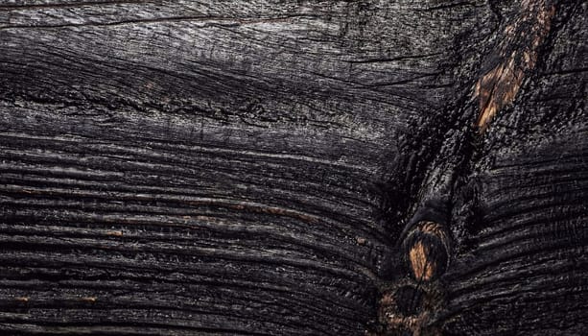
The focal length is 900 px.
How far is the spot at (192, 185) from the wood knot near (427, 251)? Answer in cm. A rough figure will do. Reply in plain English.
Straight-line distance, the spot at (192, 185) to the wood knot near (427, 251): 10 centimeters.
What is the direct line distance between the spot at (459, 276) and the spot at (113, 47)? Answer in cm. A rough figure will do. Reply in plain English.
Going straight from the spot at (459, 276) to the spot at (113, 47) covers 18 centimeters.
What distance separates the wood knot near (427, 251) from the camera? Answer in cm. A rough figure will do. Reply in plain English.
In camera coordinates, the wood knot near (427, 251) has a depth of 38 centimeters.
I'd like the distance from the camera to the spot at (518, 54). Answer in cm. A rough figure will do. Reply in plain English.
The range from the camera to the spot at (518, 54) is 38 centimeters.
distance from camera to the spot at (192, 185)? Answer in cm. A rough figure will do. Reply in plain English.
The picture puts the spot at (192, 185) at a depth of 39 centimeters.
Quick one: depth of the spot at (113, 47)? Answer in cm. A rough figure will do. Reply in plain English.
The estimated depth of the spot at (113, 47) from the camera is 39 centimeters.
